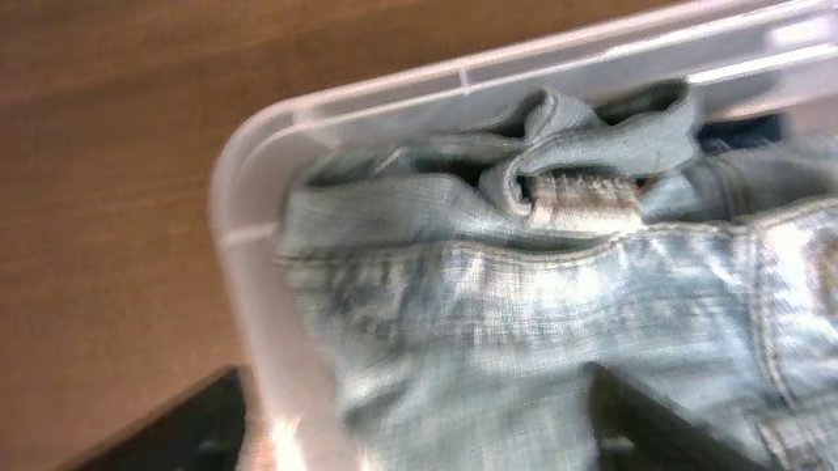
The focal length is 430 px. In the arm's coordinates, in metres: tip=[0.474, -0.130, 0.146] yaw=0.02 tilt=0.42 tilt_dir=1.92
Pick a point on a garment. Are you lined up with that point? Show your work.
Garment: pixel (490, 267)
Where the gripper would land: (434, 335)
Error right in the picture ≈ 0.016 m
Error up in the picture ≈ 0.022 m
Picture right, in the arm's axes = (cos(yaw), sin(yaw)) = (cos(0.02), sin(0.02)) = (1.000, 0.020)
Picture up, in the arm's axes = (-sin(yaw), cos(yaw)) = (-0.020, 1.000)
Move = error right × picture right + error up × picture up = 0.016 × (1.000, 0.020) + 0.022 × (-0.020, 1.000) = (0.016, 0.022) m
Target = tip + move = (0.474, -0.130) + (0.016, 0.022) = (0.490, -0.108) m
Distance to move = √(0.016² + 0.022²) = 0.027 m
Lined up (within 0.02 m)? 0.027 ≥ 0.02, so no
